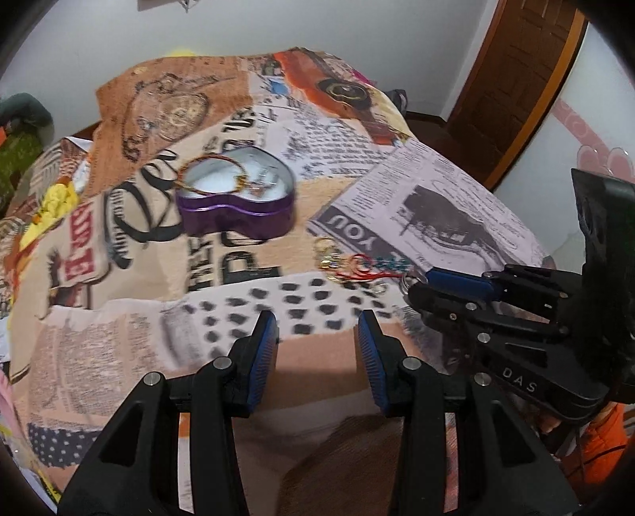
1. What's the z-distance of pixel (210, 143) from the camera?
0.255 metres
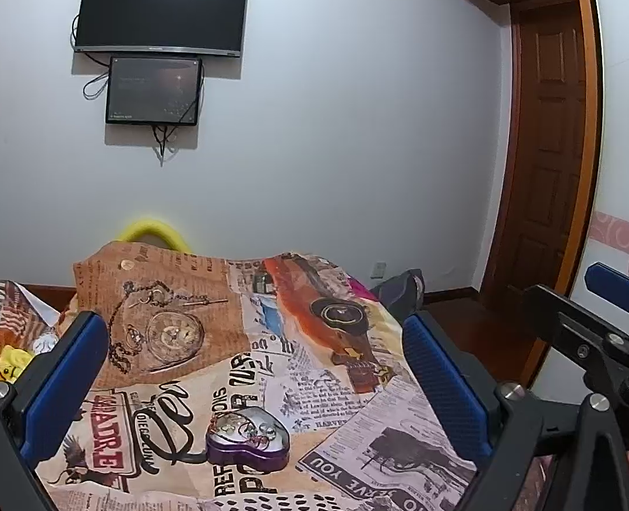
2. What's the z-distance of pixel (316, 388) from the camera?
0.547 metres
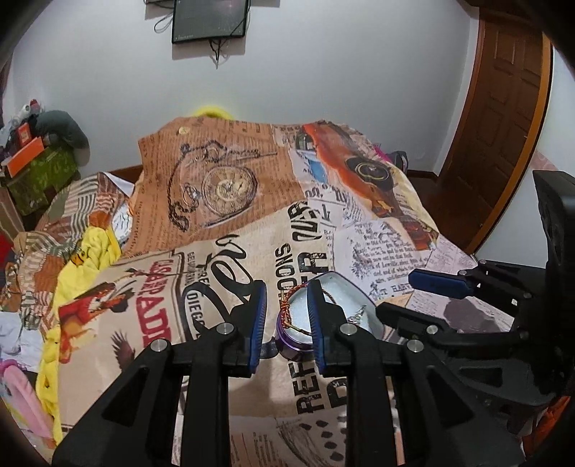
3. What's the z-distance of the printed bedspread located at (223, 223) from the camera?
0.442 metres
